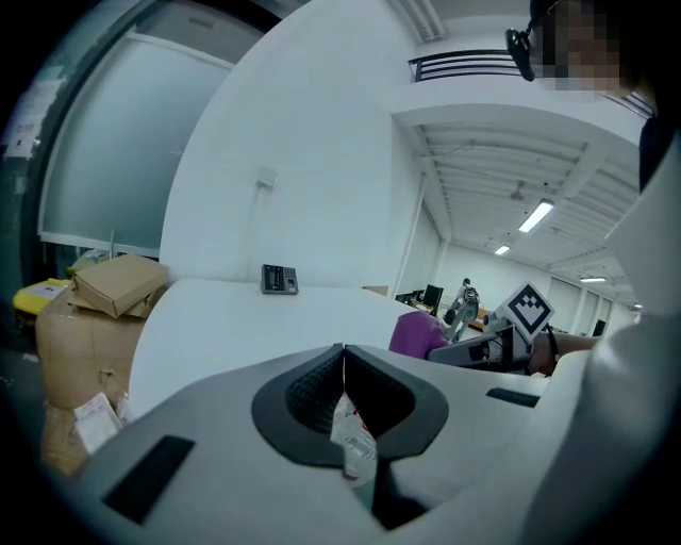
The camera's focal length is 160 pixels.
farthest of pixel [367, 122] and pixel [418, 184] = pixel [418, 184]
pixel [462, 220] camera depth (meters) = 3.51
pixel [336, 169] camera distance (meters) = 0.94
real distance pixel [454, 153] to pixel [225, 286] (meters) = 2.82
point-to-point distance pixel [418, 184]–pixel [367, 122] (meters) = 1.41
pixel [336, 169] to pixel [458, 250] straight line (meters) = 4.71
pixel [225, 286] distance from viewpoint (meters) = 0.57
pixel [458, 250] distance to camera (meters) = 4.14
